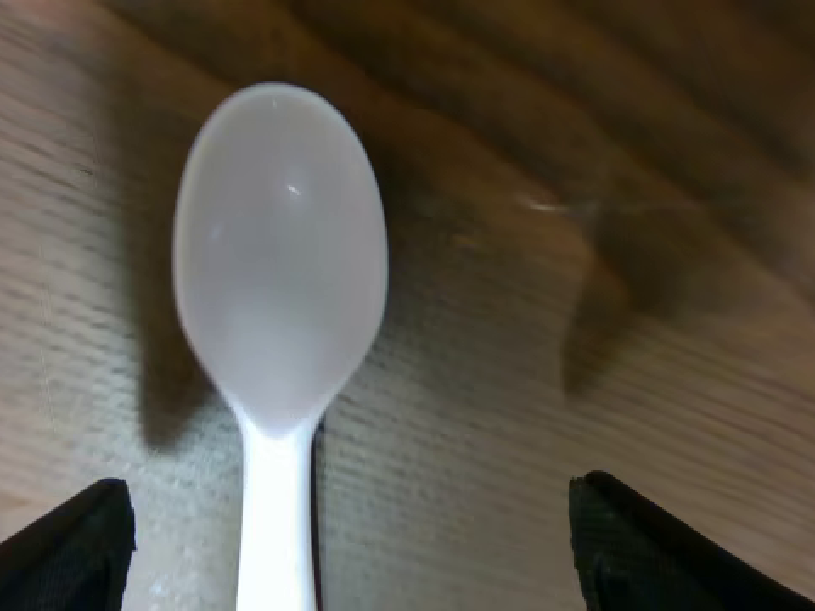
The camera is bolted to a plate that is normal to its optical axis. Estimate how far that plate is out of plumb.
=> approximately 63 deg
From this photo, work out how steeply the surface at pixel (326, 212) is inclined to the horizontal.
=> approximately 8 deg
